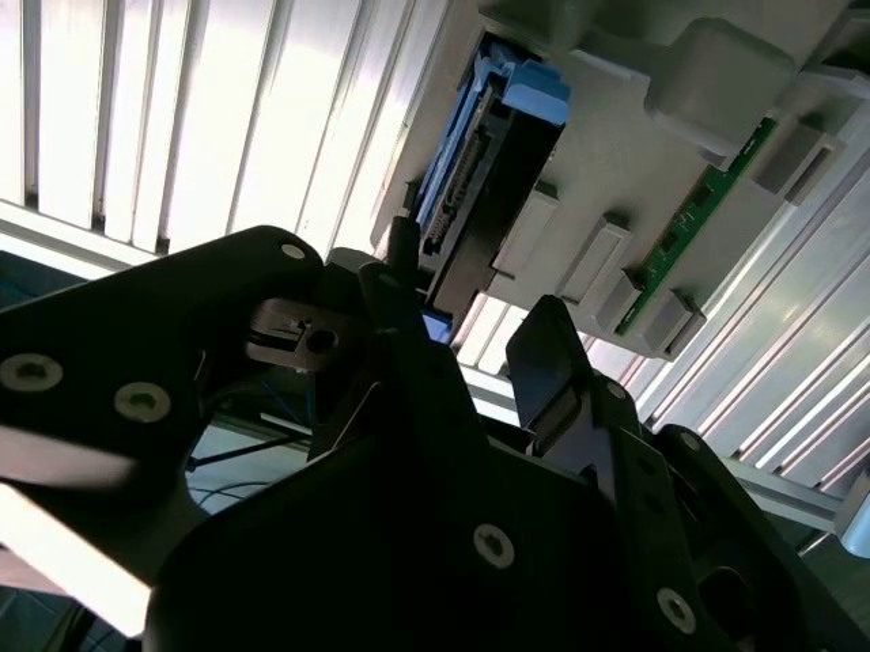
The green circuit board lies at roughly 27.8 cm from the camera.
